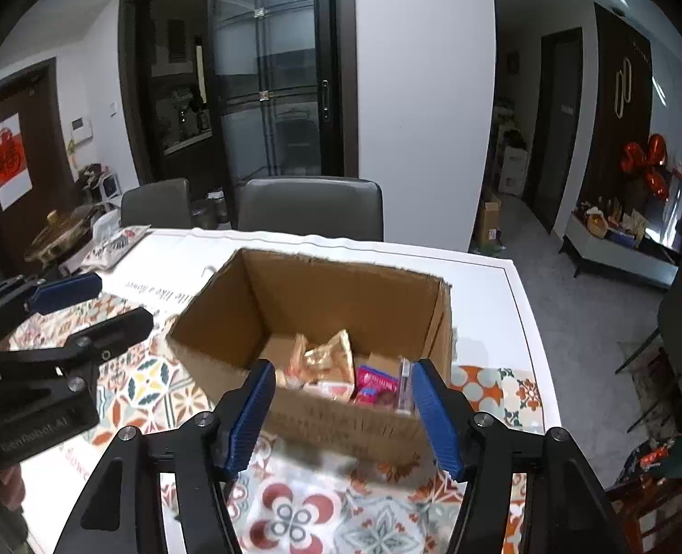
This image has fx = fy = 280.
Q: What's the z-distance of the bright pink packet @ (x=376, y=380) from the camera in metres?
A: 0.305 m
Q: Find how much deeper point (x=483, y=225) is than point (x=341, y=317) in this image. (in metres)
A: 0.955 m
Q: Does point (x=578, y=308) sit beyond the 0.7 m mark from the camera? Yes or no?
A: Yes
Q: ok so point (x=239, y=403) and point (x=306, y=518), which one is further away from the camera in this shot
A: Point (x=306, y=518)
Q: Now find how far the bright pink packet @ (x=376, y=380) is from point (x=483, y=225). (in metres)
A: 1.255 m
Q: Looking at this photo, what's the depth of point (x=263, y=156) in metres?
A: 1.441 m
